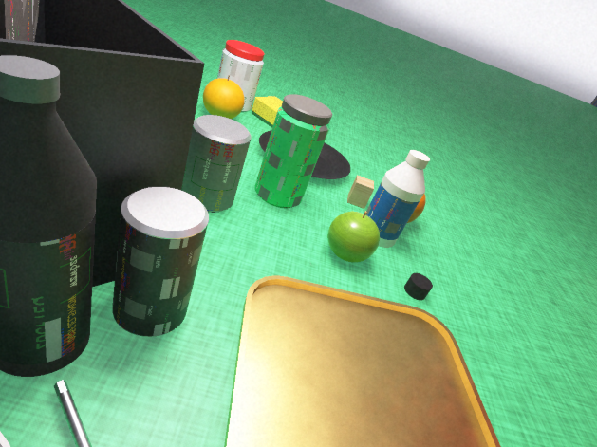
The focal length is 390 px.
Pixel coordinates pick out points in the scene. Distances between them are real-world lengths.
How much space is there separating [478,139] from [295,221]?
106.0cm

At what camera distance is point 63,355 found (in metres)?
0.300

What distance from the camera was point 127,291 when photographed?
32.1cm

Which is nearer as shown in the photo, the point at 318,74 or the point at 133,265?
the point at 133,265

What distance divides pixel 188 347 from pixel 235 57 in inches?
24.33

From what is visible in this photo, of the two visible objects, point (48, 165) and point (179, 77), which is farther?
point (179, 77)

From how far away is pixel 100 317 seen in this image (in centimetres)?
35.3

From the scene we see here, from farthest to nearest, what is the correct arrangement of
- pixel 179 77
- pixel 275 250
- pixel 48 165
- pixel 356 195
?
pixel 356 195, pixel 275 250, pixel 179 77, pixel 48 165

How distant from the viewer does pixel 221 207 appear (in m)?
0.530

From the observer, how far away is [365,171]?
818mm

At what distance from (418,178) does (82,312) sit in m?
0.433

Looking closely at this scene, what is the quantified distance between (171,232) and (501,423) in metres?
0.376

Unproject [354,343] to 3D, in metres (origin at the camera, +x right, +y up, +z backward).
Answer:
(0.060, -0.128, -0.421)

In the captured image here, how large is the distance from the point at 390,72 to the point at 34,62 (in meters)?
1.898

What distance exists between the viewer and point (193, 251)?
0.313 meters

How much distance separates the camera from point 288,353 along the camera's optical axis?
1.256 ft

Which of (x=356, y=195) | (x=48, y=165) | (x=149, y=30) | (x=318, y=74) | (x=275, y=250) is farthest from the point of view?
(x=318, y=74)

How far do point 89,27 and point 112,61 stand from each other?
9.46 inches

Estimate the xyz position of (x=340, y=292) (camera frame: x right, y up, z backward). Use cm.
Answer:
(4.9, -8.2, -46.6)

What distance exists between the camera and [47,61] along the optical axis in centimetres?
24.2

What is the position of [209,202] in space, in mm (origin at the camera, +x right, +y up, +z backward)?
(-117, 27, -517)

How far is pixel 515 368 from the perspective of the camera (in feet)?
1.558
